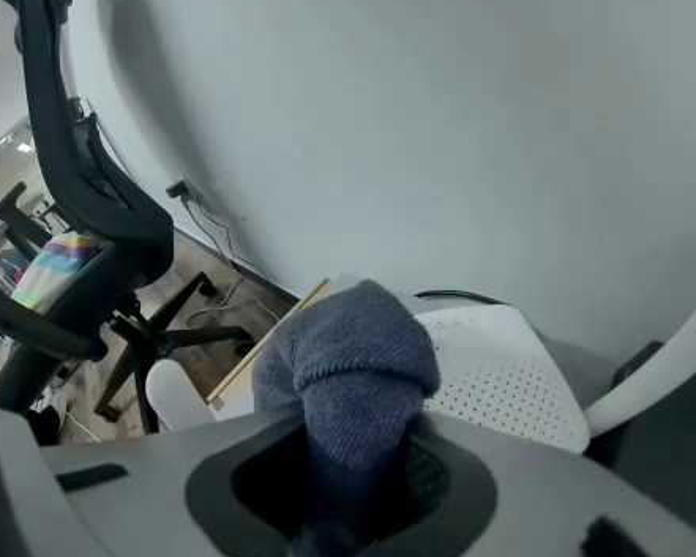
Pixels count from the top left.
Relative to the camera, the spot at (269, 286) sits at a depth of 30.2 in.
The depth of the spot at (294, 429) is 2.9 in.
The z-distance from the camera to the spot at (437, 283) is 10.9 in.
The estimated depth of the spot at (553, 262) from the camera is 6.5 in.
